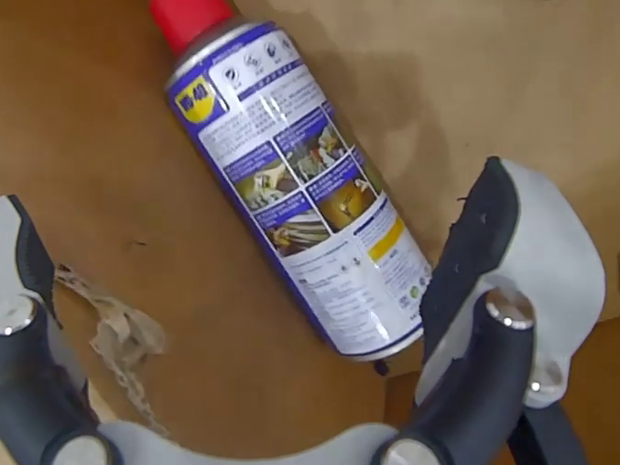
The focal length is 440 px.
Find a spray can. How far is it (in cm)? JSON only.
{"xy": [244, 94], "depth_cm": 18.4}
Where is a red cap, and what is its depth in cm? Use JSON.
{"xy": [188, 4], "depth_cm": 19.5}
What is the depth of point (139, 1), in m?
0.237
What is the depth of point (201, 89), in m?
0.188
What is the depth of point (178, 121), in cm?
21.6
